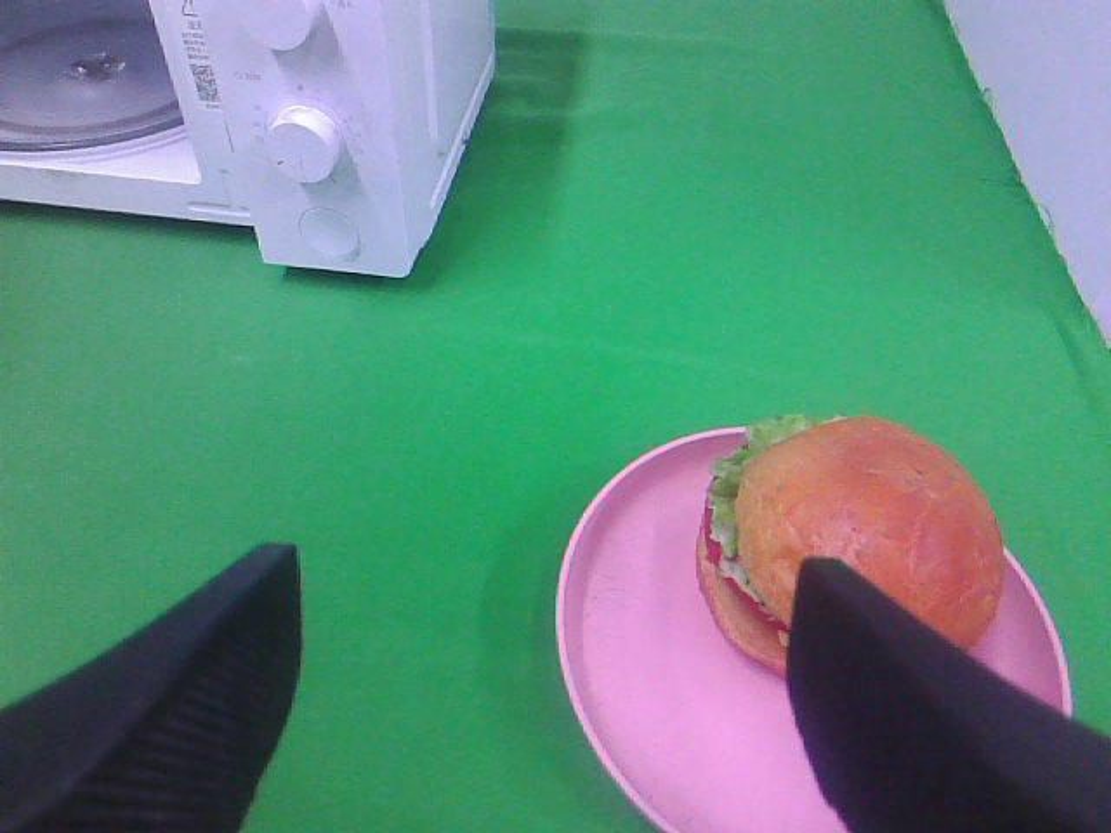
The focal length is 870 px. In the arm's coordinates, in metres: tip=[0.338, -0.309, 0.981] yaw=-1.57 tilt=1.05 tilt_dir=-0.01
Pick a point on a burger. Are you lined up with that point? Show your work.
Burger: pixel (853, 535)
Going straight down, the gripper lands: below the picture
Gap right in the picture ≈ 0.113 m
Gap up in the picture ≈ 0.100 m
Picture right, in the arm's axes = (cos(yaw), sin(yaw)) = (cos(-1.57), sin(-1.57)) = (0.001, -1.000)
Picture up, in the arm's axes = (-sin(yaw), cos(yaw)) = (1.000, 0.001)
Move = gap right * picture right + gap up * picture up = 0.113 * (0.001, -1.000) + 0.100 * (1.000, 0.001) = (0.100, -0.113) m
Target = tip + move = (0.338, -0.309) + (0.100, -0.113) = (0.438, -0.422) m
Length of the move = sqrt(0.100^2 + (-0.113)^2) = 0.151 m
Lined up (within 0.02 m)? 0.151 >= 0.02, so no
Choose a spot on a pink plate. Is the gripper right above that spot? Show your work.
Pink plate: pixel (643, 653)
Going straight down, the gripper lands: below the picture
Gap right in the picture ≈ 0.050 m
Gap up in the picture ≈ 0.092 m
Picture right, in the arm's axes = (cos(yaw), sin(yaw)) = (cos(-1.57), sin(-1.57)) = (0.001, -1.000)
Picture up, in the arm's axes = (-sin(yaw), cos(yaw)) = (1.000, 0.001)
Move = gap right * picture right + gap up * picture up = 0.050 * (0.001, -1.000) + 0.092 * (1.000, 0.001) = (0.092, -0.050) m
Target = tip + move = (0.338, -0.309) + (0.092, -0.050) = (0.430, -0.359) m
Length of the move = sqrt(0.092^2 + (-0.050)^2) = 0.105 m
Lined up (within 0.02 m)? 0.105 >= 0.02, so no
